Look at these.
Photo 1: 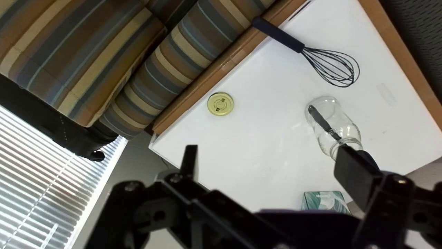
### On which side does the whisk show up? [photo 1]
right

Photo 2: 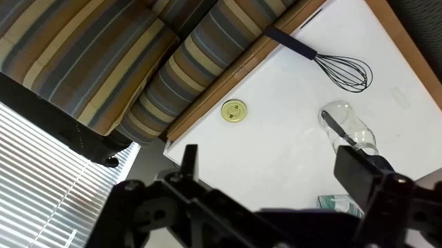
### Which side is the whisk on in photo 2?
right

